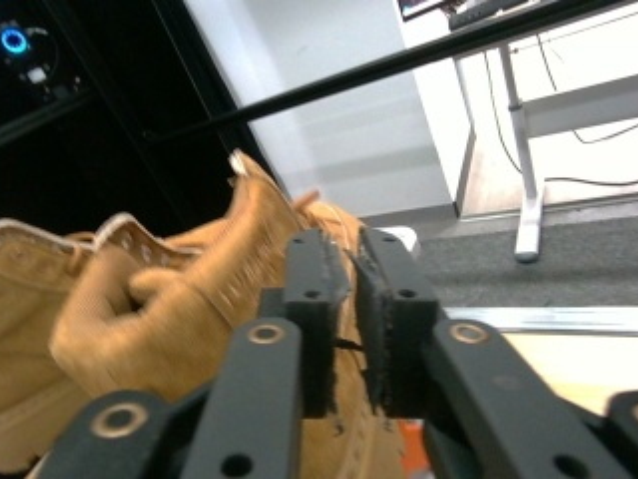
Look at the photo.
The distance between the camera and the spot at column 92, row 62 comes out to 1.24 metres.
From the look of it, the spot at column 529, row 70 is 1.57 metres from the camera.
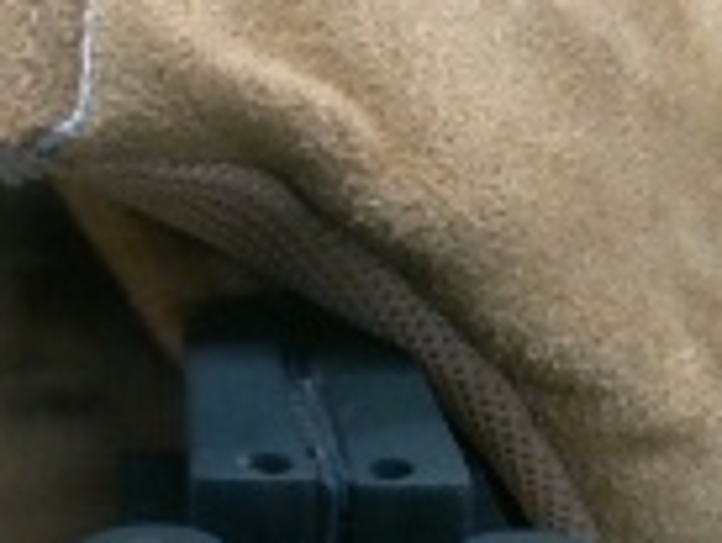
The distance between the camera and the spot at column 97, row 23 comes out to 0.09 metres.
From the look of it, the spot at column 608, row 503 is 0.10 metres from the camera.
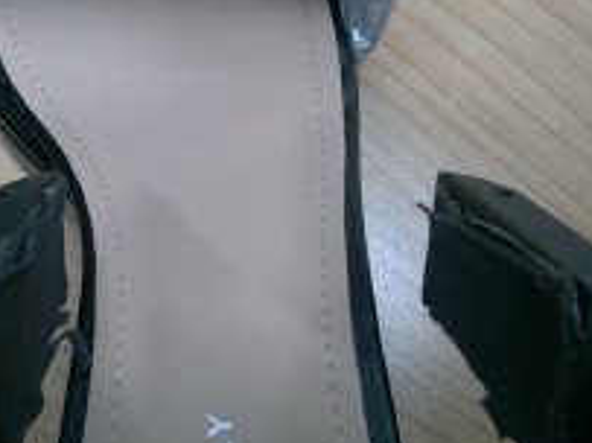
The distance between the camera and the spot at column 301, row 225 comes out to 0.10 metres.
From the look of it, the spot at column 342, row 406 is 0.09 metres from the camera.
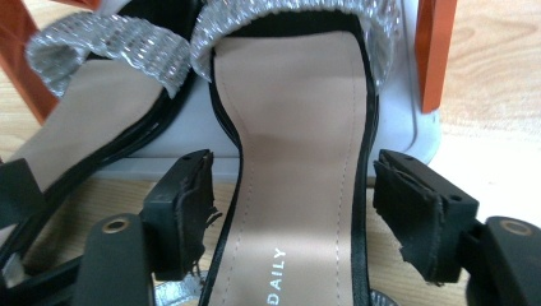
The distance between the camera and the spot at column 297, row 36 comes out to 0.14 metres.
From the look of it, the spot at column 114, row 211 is 0.16 metres from the camera.
